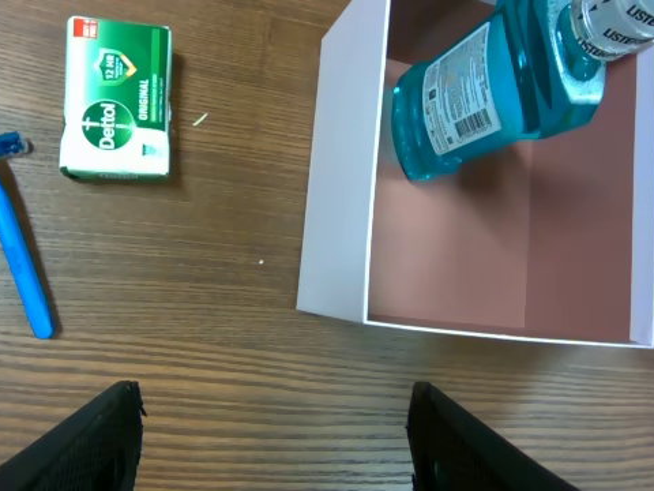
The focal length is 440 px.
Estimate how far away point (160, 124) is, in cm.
24.6
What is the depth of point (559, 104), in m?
0.20
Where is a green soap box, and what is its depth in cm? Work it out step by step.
Location: (116, 98)
Endpoints: (64, 97), (171, 99)
Size in pixels = √((171 − 64)² + (99 − 97)²) = 107 px
Physical size ≈ 5.6 cm
Distance from the camera = focal length × physical size ÷ size in pixels = 440 × 5.6 ÷ 107 = 23.0 cm
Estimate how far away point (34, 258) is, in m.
0.25
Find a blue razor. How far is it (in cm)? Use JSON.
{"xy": [11, 237], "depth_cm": 23.2}
